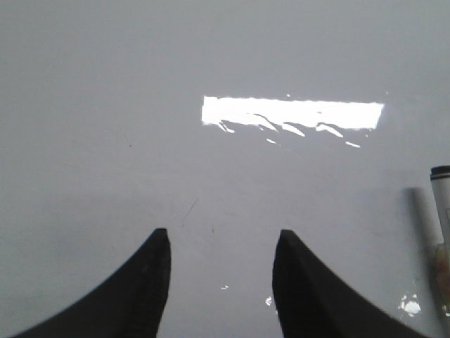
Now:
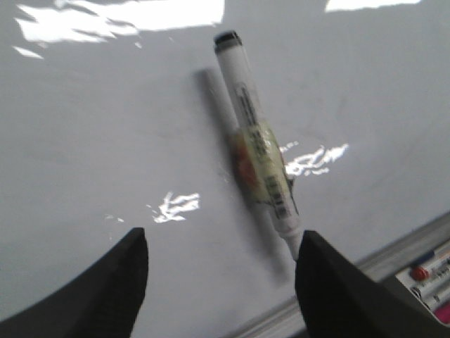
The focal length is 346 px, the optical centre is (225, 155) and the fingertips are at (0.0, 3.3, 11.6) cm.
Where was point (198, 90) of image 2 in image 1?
[407, 204]
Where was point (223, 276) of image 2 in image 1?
out of view
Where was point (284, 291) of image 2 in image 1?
out of view
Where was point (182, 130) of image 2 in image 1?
[390, 233]
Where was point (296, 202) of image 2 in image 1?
out of view
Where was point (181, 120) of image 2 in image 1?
[390, 224]
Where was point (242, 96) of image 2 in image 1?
out of view
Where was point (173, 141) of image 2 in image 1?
[382, 240]
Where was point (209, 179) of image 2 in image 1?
[407, 281]
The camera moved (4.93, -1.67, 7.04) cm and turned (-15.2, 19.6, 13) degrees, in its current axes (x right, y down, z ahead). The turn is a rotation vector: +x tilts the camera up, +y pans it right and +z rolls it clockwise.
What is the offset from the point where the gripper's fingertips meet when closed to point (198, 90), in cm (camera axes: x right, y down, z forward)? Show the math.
Match in image 1: (407, 204)
Lens distortion: small
With the camera's turn undone = (407, 204) rotated by (15.2, -19.6, -13) degrees = (272, 86)
Disparity in x = 272 - 198 = 74 px
Pixels from centre = 272 - 225 = 47 px
Depth = (focal length * move right - pixels from centre * move ahead) / disparity = (346 * 4.93 - 47 * 7.04) / 74 = (1705.78 - 330.88) / 74 = 1374.9 / 74 = 18.6 cm
Right of the camera = (x - centre x) * depth / focal length = (198 - 225) * 18.6 / 346 = -1.5 cm
Down from the camera = (y - centre y) * depth / focal length = (90 - 155) * 18.6 / 346 = -3.5 cm
From the fingertips = (right, down, depth) - fingertips = (-1.5, -3.5, 18.6) - (0.0, 3.3, 11.6) = (-1.5, -6.8, 7.0) cm
Between the fingers? no
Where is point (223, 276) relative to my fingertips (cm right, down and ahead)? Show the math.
Match in image 1: out of view, so can't triangulate
Estimated depth ~ 19.0 cm
Right of the camera = (x - centre x) * depth / focal length = (223 - 225) * 19.0 / 346 = -0.1 cm
Down from the camera = (y - centre y) * depth / focal length = (276 - 155) * 19.0 / 346 = 6.6 cm
From the fingertips = (right, down, depth) - fingertips = (-0.1, 6.6, 19.0) - (0.0, 3.3, 11.6) = (-0.1, 3.3, 7.4) cm
Between the fingers? no
